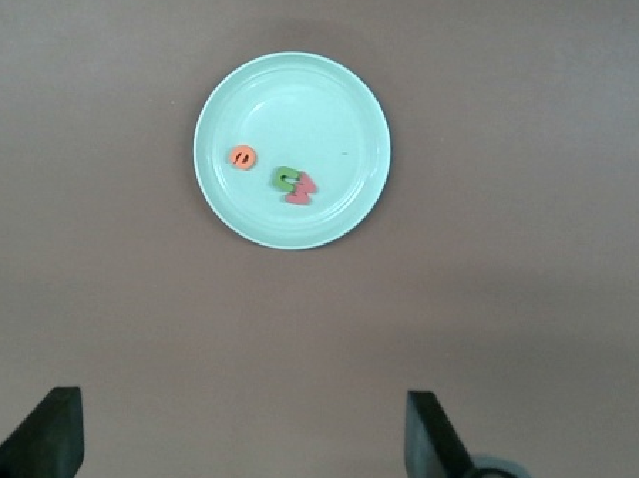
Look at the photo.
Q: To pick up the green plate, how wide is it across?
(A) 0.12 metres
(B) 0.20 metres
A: B
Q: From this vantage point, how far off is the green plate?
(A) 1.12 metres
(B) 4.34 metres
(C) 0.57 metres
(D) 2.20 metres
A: C
